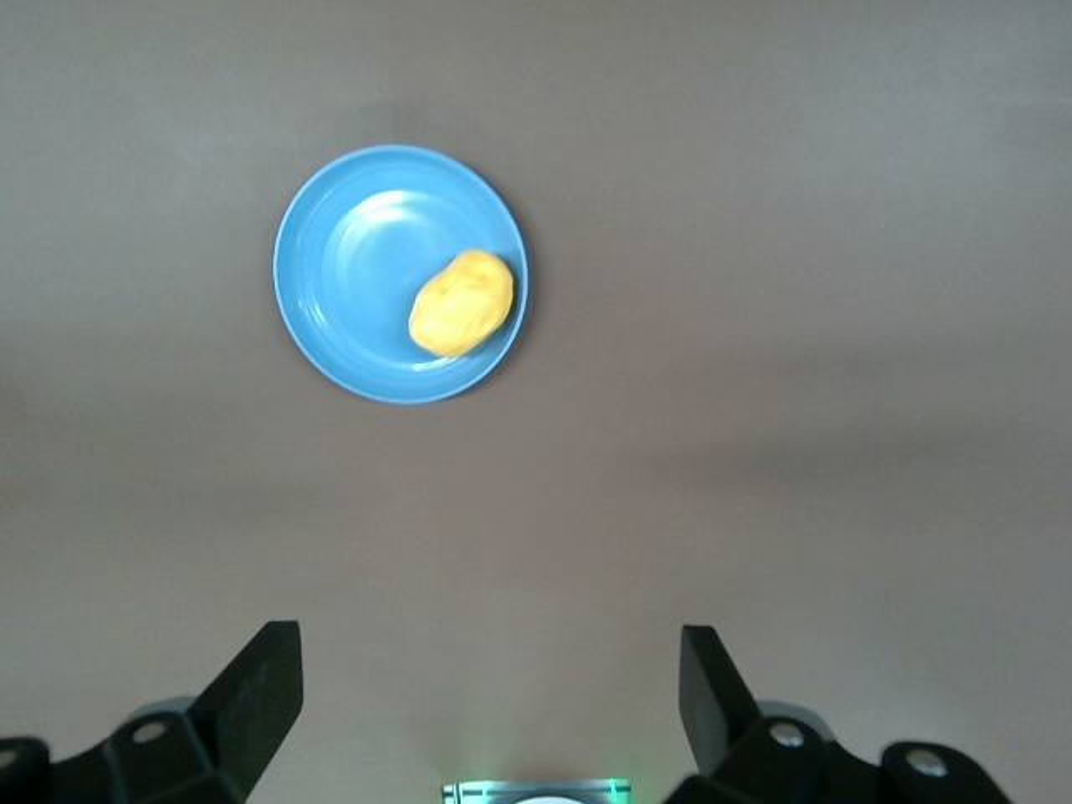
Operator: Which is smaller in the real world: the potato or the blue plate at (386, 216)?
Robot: the potato
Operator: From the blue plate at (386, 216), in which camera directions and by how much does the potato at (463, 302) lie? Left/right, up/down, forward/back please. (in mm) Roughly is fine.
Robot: right by 65mm / down by 73mm / back by 29mm
